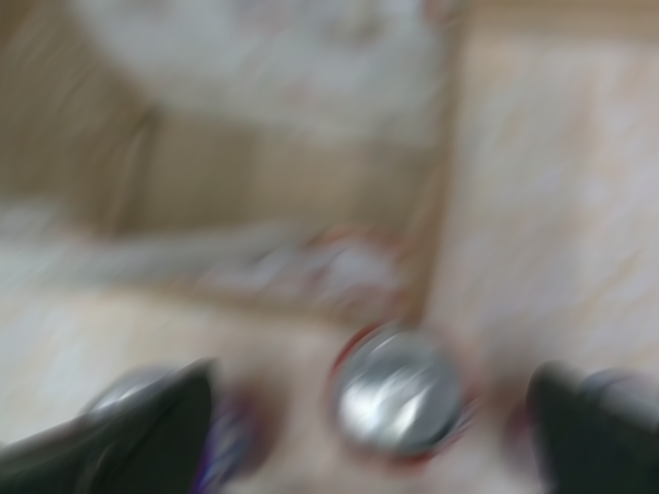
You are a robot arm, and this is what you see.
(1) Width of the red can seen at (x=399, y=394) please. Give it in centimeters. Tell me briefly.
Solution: Somewhere near 5.5 centimetres.
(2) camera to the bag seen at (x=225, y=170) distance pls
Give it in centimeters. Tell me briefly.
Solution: Maybe 36.5 centimetres.
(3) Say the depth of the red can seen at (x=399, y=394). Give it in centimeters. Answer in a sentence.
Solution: It's 21.9 centimetres away.
